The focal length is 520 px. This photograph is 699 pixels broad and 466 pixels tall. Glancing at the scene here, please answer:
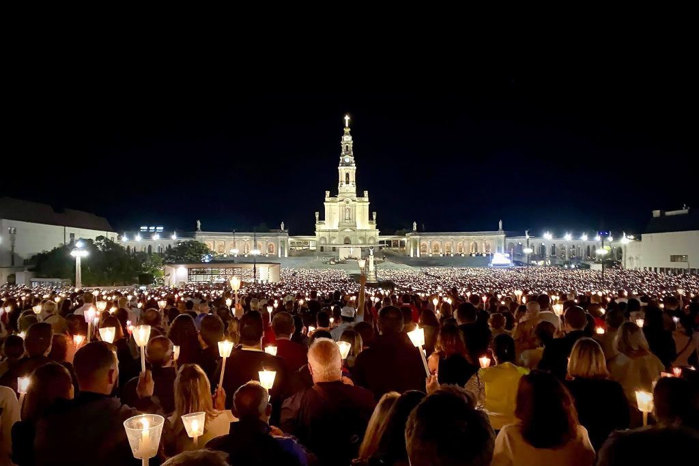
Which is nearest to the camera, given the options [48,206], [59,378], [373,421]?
[373,421]

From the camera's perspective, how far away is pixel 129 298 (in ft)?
56.1

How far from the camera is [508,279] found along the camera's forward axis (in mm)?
33562

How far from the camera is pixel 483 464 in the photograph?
226cm

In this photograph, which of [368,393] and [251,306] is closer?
[368,393]

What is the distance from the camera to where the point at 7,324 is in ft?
35.2

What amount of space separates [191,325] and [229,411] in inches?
108

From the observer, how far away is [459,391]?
278cm

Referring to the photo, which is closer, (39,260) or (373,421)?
(373,421)

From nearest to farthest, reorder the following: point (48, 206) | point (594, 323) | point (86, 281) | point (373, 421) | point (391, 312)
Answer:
point (373, 421), point (391, 312), point (594, 323), point (86, 281), point (48, 206)

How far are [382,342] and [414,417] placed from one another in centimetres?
336

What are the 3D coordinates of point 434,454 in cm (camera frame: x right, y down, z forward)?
(37, 97, 227)

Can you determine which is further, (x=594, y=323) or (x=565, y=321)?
(x=594, y=323)

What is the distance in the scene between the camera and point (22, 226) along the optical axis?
190ft

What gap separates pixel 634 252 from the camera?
76688 mm

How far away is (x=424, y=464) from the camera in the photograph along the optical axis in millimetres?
2273

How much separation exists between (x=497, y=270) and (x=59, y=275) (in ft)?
140

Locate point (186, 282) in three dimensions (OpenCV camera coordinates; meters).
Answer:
(-13.27, 3.99, 41.88)

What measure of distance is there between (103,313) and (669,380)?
11267mm

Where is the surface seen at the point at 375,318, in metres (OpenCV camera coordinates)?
(0.63, 2.12, 12.72)

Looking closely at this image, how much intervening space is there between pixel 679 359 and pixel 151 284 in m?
42.5

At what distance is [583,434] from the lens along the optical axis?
124 inches

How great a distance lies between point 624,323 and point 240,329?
13.6 ft
